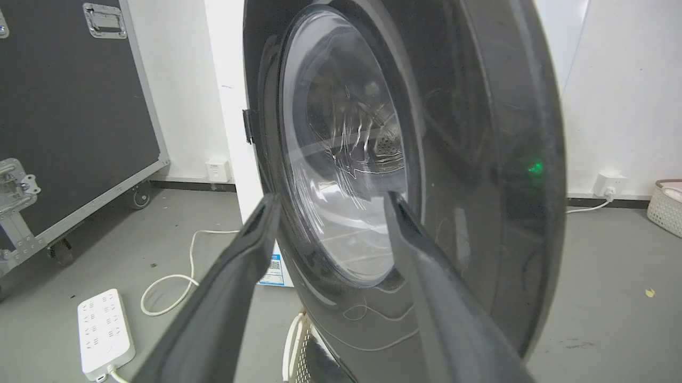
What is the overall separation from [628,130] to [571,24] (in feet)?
3.06

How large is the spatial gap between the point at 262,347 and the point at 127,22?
47.81 inches

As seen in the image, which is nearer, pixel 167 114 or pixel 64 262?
pixel 64 262

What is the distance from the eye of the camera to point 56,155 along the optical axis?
0.71 m

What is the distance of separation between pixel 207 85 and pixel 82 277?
0.79 m

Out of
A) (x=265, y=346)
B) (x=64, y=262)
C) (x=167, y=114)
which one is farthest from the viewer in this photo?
(x=167, y=114)

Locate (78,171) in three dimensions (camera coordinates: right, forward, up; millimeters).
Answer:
(-822, 787, 44)

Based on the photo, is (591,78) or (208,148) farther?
(208,148)

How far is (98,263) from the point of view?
82.6 cm

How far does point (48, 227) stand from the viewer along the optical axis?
0.70 meters

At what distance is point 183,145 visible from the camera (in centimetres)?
117.3

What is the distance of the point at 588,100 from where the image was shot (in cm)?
90.1

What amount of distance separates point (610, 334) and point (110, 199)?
5.059 ft

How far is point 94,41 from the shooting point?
81.0 cm

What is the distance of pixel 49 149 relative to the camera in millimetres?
695

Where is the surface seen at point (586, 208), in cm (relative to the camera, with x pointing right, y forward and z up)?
(105.5, 107.5, -10.1)

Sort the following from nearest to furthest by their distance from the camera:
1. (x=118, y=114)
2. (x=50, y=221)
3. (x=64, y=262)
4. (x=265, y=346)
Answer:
(x=265, y=346) < (x=50, y=221) < (x=64, y=262) < (x=118, y=114)

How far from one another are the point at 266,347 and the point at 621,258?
1123 millimetres

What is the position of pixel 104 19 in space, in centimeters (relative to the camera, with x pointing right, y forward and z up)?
(-80.0, 83.4, 56.6)

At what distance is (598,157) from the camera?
99.1 cm

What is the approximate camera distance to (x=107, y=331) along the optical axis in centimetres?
58.3

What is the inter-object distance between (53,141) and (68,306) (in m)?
0.47

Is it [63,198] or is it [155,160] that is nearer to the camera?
[63,198]
